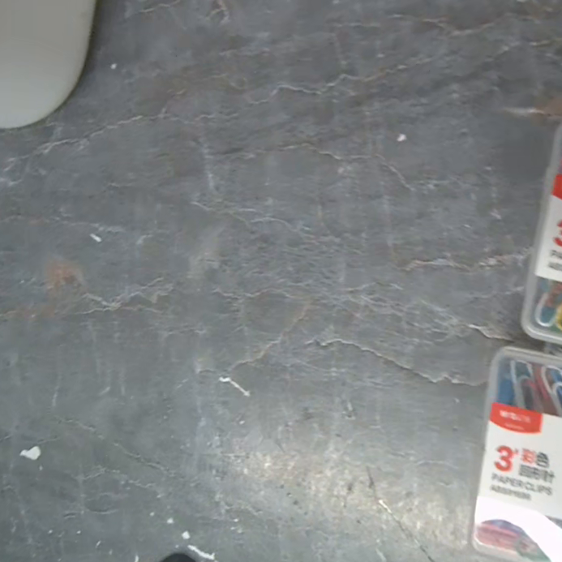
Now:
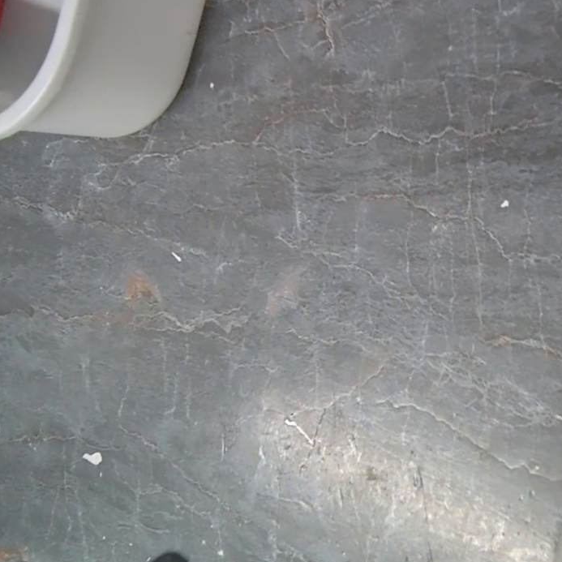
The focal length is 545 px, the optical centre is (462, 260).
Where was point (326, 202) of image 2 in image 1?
[236, 161]
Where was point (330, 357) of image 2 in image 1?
[256, 308]
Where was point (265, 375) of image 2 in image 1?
[195, 338]
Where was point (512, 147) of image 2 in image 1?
[401, 84]
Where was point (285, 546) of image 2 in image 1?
[232, 500]
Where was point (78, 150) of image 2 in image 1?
out of view
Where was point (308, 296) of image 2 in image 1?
[229, 254]
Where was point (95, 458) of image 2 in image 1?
[33, 453]
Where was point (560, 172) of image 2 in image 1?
[447, 101]
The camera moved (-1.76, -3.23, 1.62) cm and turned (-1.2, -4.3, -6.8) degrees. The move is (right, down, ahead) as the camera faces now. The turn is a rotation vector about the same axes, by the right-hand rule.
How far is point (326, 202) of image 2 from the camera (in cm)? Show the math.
In image 1: (236, 161)
Lens distortion: small, but non-square pixels can throw off triangulation
Depth by eye: about 22.0 cm
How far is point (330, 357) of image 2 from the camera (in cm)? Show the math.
In image 1: (256, 308)
Lens distortion: small, but non-square pixels can throw off triangulation
Depth by eye: about 22.3 cm
